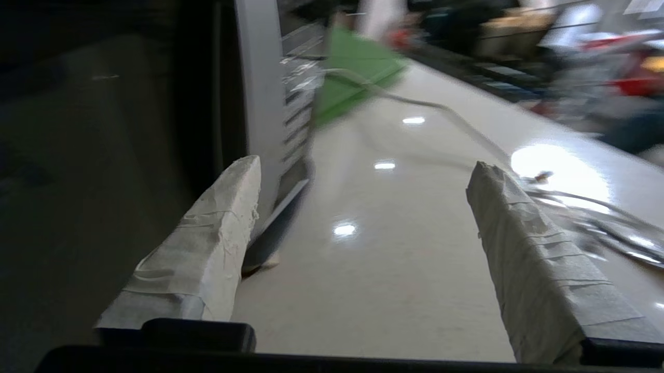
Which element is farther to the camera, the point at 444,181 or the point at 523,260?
the point at 444,181

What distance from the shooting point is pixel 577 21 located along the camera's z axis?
40.34 inches

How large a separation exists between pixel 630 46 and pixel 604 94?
203mm

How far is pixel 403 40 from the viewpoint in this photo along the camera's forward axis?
47.37 inches

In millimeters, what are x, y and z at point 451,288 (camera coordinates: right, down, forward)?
(122, 103, 350)

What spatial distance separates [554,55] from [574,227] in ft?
2.518

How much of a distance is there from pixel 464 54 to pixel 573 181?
73.1cm

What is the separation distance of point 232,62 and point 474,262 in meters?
0.342

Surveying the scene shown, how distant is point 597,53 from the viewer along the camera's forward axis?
3.419 ft

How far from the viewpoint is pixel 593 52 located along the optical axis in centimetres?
103.8

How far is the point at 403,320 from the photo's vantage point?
1.034 ft

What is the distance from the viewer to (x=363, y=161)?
1.556 ft

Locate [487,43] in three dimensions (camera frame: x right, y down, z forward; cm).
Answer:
(50.4, -48.4, 109.5)

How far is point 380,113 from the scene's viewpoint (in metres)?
0.570

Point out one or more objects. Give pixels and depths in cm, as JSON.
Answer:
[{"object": "green board", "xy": [353, 72], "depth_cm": 61.1}]

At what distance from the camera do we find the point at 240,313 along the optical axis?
0.294 meters

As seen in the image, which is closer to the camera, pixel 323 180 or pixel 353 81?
pixel 323 180

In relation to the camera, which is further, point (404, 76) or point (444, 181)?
point (404, 76)
